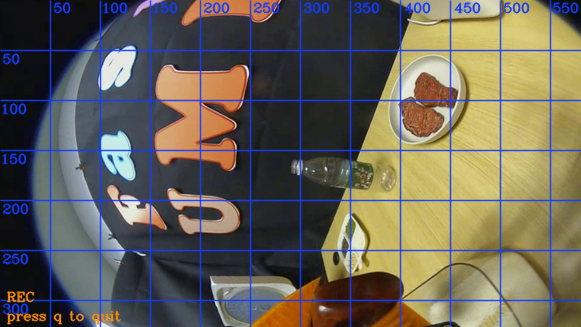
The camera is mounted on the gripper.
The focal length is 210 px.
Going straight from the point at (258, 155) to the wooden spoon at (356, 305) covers 64.3 cm.
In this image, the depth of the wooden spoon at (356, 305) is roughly 6.3 cm.
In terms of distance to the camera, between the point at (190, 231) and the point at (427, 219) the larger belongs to the point at (190, 231).
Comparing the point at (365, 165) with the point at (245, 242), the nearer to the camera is the point at (365, 165).
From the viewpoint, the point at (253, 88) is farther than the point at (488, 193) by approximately 39.2 cm.
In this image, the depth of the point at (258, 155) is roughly 68.5 cm.
